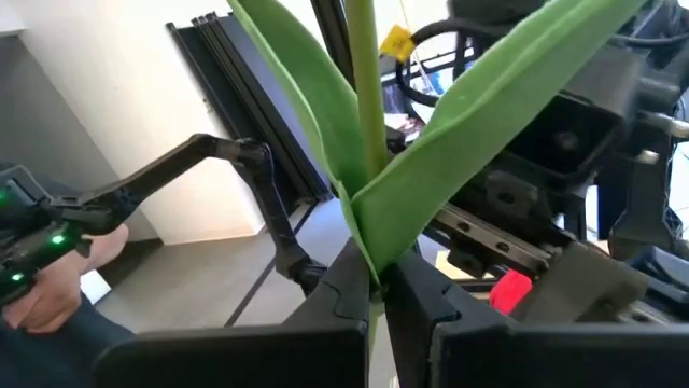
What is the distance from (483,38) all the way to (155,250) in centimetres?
422.1

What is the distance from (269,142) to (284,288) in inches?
54.87

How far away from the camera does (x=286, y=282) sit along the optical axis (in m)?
2.455

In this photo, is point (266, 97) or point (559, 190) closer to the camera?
point (559, 190)

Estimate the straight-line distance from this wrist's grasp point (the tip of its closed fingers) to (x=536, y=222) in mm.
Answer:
92

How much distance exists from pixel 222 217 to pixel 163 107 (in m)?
1.087

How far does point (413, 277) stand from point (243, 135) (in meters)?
3.211

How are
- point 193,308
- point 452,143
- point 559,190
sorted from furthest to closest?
point 193,308
point 559,190
point 452,143

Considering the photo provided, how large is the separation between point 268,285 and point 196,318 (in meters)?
0.545

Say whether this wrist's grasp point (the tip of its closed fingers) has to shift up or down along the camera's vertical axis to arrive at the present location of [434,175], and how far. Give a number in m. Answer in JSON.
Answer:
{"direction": "up", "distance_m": 0.023}

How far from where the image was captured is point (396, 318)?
8.4cm

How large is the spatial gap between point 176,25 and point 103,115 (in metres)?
1.071

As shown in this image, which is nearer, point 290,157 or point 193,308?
point 193,308

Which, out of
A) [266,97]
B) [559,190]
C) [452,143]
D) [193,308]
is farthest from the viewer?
[266,97]

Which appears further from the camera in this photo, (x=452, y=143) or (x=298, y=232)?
(x=298, y=232)

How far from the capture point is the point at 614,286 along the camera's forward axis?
0.428ft

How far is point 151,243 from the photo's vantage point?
396.0 centimetres

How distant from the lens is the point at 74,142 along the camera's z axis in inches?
127.93

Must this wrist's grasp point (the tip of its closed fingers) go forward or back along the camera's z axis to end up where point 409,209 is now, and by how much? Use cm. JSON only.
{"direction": "back", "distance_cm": 2.0}

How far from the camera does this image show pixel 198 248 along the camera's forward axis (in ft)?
11.324

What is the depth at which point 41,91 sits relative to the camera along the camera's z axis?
120.46 inches

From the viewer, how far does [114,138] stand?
316.2cm

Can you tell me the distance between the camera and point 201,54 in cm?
288.7

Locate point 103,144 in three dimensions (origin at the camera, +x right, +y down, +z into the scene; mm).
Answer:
(-2299, -455, 3224)

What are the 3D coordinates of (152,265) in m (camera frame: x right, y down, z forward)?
(-1.971, 0.710, 3.448)

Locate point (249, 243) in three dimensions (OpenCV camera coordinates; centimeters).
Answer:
(-93.0, 44.8, 319.5)

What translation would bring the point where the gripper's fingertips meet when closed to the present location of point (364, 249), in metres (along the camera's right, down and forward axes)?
(-0.007, -0.005, -0.022)
